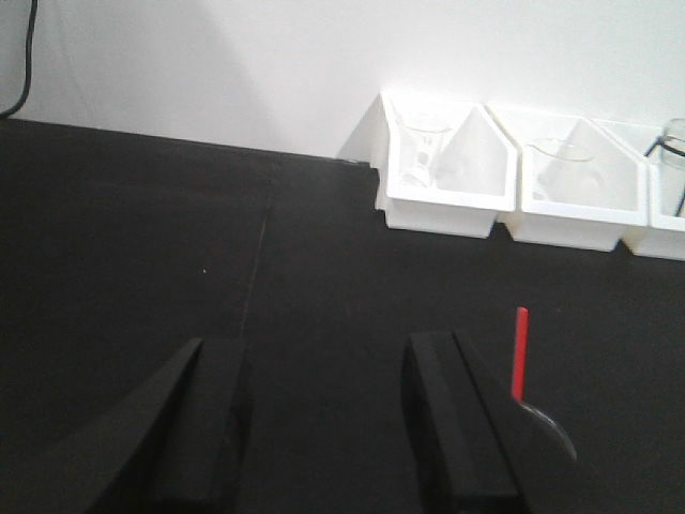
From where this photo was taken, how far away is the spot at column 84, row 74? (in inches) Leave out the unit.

29.9

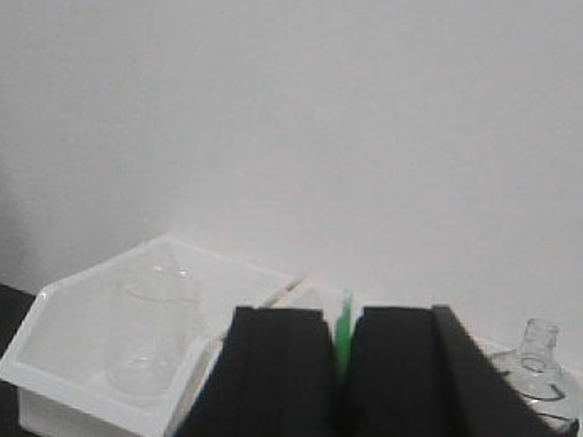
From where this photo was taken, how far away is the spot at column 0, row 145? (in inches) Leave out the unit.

36.8

